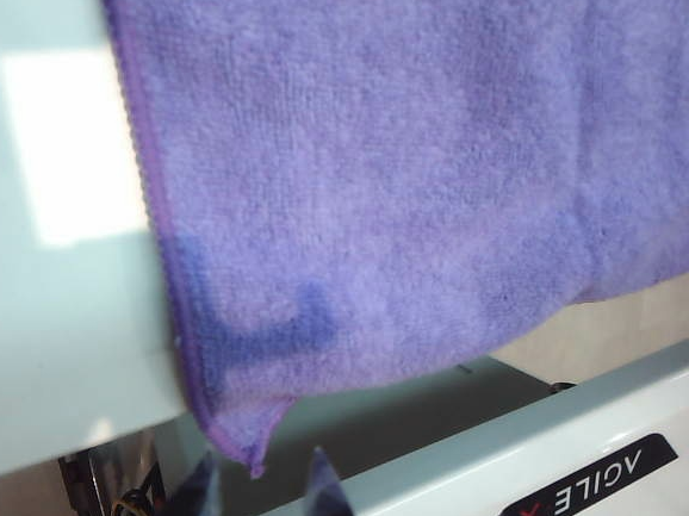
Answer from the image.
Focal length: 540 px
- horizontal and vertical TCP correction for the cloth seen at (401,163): right: 3.4 centimeters; up: 2.4 centimeters
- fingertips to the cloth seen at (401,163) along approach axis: 9.3 centimeters
